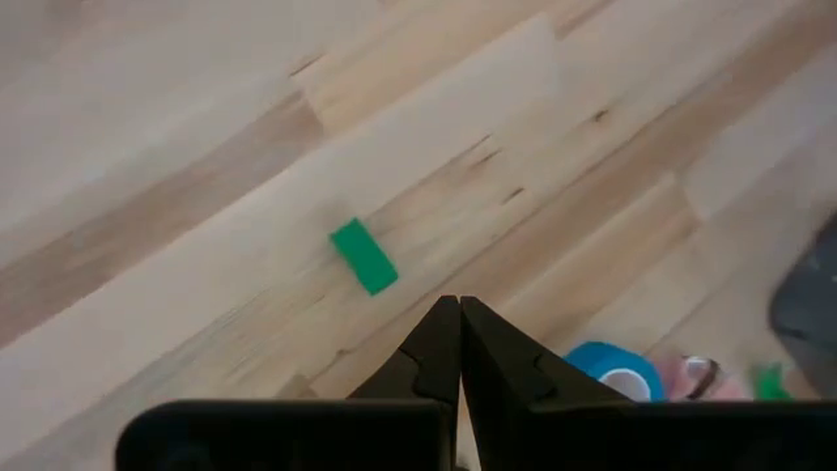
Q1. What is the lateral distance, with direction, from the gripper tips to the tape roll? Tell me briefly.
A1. Close to 10.3cm to the right.

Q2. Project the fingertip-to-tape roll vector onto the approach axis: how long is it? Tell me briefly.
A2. 11.0cm ahead.

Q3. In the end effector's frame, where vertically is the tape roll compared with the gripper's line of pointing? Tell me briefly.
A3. 9.7cm down in the wrist view.

